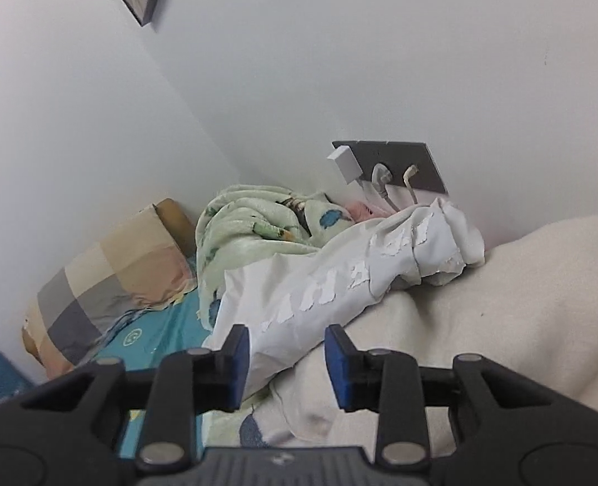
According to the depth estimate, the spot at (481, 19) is 30.9 centimeters from the camera.
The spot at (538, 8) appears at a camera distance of 25.2 centimeters.
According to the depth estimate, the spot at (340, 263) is 34.1 centimeters from the camera.
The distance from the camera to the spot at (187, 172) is 156.6 centimeters.
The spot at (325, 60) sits 56.8 centimeters from the camera.
